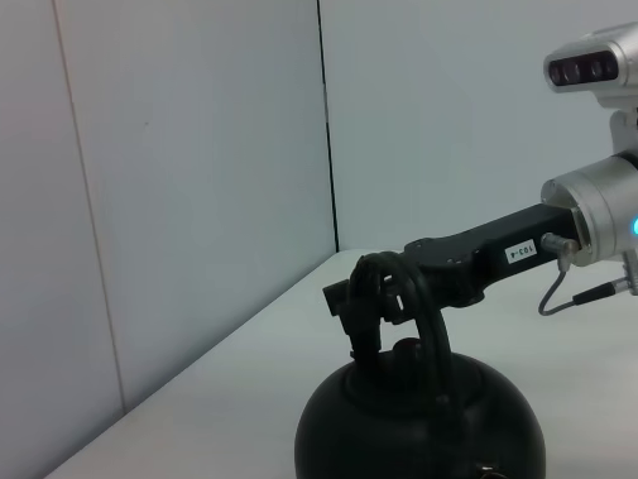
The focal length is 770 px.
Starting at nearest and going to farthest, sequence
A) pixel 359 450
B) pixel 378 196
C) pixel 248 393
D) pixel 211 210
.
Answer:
pixel 359 450, pixel 248 393, pixel 211 210, pixel 378 196

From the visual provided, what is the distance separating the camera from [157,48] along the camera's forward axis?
618 mm

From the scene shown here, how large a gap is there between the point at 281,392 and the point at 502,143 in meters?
0.400

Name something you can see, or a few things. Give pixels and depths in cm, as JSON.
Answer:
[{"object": "handle", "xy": [426, 325], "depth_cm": 38.5}]

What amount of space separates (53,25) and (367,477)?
0.357 metres

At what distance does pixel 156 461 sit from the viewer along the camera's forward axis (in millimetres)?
525

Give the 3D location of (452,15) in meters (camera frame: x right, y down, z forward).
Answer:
(0.141, -0.236, 0.822)

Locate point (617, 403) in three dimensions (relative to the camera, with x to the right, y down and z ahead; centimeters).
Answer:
(20.8, 11.5, 54.6)

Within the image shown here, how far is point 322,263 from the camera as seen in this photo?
917 millimetres

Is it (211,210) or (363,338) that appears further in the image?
(211,210)

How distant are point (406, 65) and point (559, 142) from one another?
0.606 ft

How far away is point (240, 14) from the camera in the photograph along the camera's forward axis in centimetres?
72.8

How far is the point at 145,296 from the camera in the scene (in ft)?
2.039

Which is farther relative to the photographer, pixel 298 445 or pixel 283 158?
pixel 283 158

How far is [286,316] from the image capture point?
2.506 feet

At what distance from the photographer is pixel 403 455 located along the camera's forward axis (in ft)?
1.225

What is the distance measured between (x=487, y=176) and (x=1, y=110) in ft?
1.778

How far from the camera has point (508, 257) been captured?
1.481 ft
